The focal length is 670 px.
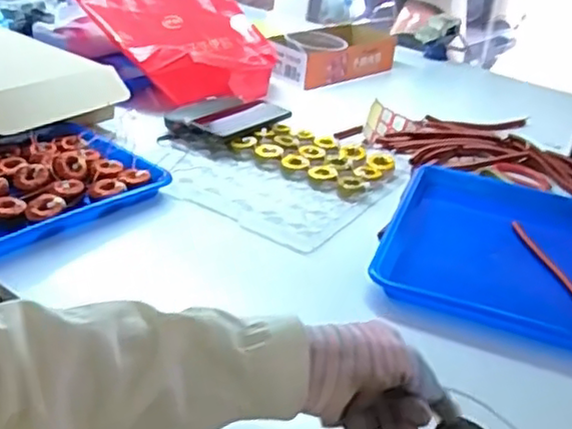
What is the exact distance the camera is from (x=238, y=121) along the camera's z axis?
1.146m

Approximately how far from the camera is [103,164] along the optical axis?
2.872 feet

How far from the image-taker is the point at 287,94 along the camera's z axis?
133.8 cm

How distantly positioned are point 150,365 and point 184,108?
0.725 metres

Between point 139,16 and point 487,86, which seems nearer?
point 139,16

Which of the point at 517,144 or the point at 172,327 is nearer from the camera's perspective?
the point at 172,327

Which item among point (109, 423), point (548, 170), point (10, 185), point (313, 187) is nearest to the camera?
point (109, 423)

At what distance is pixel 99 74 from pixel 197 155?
22.0 centimetres

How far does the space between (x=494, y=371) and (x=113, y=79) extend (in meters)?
0.689

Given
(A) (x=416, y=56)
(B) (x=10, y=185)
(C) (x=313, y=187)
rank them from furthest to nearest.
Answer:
(A) (x=416, y=56), (C) (x=313, y=187), (B) (x=10, y=185)

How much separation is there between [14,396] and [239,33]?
3.362ft

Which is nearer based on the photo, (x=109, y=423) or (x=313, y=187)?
(x=109, y=423)

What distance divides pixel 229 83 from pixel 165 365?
31.60 inches

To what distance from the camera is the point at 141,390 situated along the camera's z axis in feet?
1.206

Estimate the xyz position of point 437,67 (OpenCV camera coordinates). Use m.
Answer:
(0.338, -0.328, 1.515)

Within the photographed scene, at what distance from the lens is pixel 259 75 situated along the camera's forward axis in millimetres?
1186

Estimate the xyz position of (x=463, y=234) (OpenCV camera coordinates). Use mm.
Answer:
(222, 24, 850)

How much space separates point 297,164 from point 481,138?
31.8 cm

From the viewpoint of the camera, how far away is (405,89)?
1477mm

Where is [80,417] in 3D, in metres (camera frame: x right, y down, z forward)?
(-0.110, 0.108, 0.356)

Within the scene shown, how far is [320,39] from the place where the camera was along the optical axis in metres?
1.345

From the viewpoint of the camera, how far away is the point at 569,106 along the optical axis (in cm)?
148.7

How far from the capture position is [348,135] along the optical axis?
1.090 m
